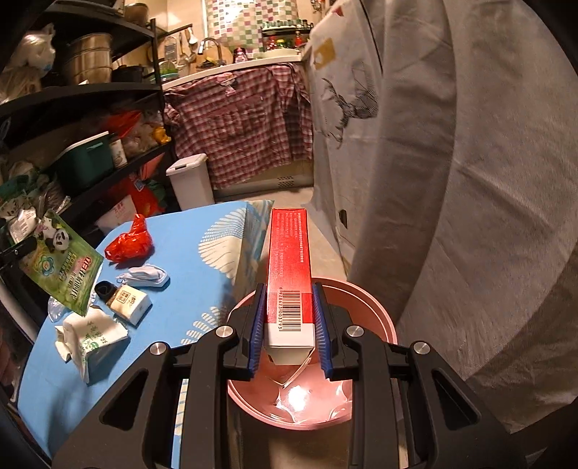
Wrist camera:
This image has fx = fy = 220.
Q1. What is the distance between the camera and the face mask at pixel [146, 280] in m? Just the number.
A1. 0.323

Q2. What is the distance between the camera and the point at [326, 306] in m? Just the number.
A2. 0.097

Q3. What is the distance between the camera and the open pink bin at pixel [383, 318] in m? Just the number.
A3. 0.288

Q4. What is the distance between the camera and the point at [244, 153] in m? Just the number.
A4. 1.183

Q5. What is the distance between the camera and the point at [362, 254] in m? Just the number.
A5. 0.367

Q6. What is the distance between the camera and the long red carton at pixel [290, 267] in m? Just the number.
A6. 0.128

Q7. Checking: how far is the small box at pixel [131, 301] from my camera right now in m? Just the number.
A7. 0.272

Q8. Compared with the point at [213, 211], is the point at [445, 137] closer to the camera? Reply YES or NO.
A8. YES

